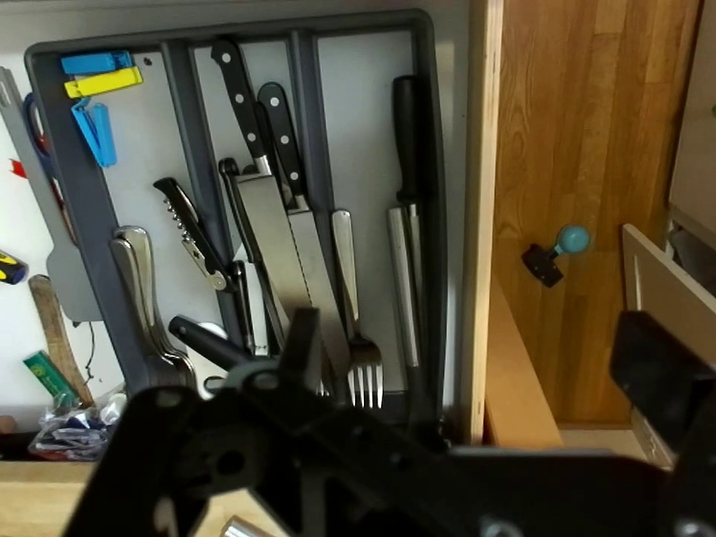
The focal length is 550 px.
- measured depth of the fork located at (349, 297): 0.563 m
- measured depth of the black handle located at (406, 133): 0.476 m
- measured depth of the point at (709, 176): 1.047 m
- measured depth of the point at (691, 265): 1.183 m
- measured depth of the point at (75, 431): 0.599 m
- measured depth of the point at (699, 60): 1.079 m
